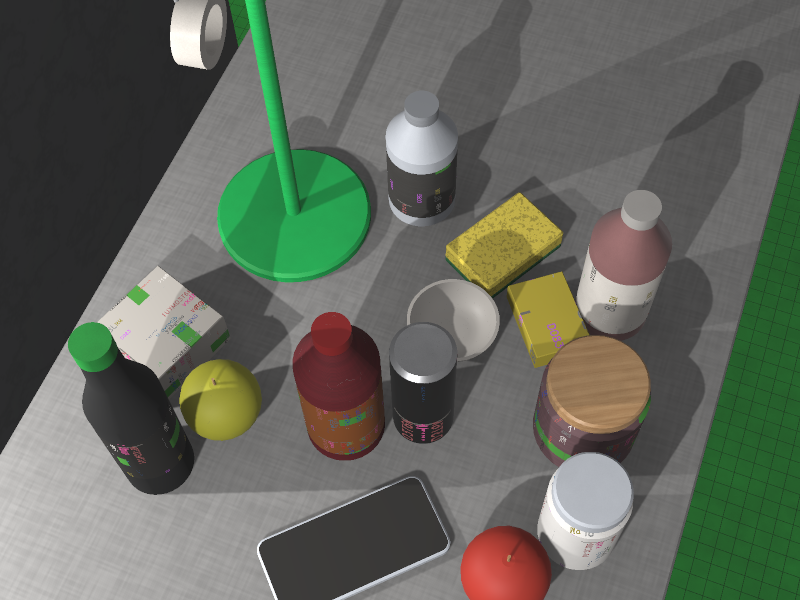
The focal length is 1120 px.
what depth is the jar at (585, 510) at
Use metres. 0.827
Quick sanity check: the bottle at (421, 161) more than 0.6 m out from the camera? Yes.
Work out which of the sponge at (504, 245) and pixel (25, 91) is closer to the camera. sponge at (504, 245)
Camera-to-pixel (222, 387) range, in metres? 0.932
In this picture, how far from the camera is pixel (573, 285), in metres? 1.045
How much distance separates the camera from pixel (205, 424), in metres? 0.933
